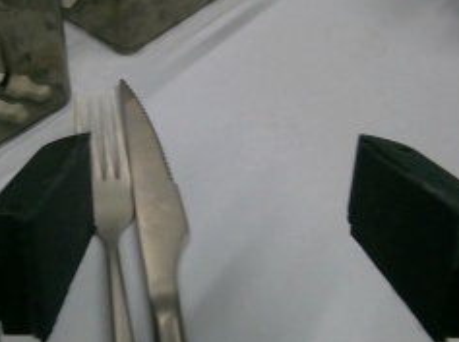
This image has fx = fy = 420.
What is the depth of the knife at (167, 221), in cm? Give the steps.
Real span ≈ 2.1 cm
Edge pixels: (137, 226), (185, 219)
Apparent span = √((185 - 137)² + (226 - 219)²) = 49 px
Distance = focal length · real span / apparent span = 420 · 2.1 / 49 = 18.0 cm
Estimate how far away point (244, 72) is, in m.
0.251
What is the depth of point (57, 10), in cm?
18.1
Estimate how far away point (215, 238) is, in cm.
17.8
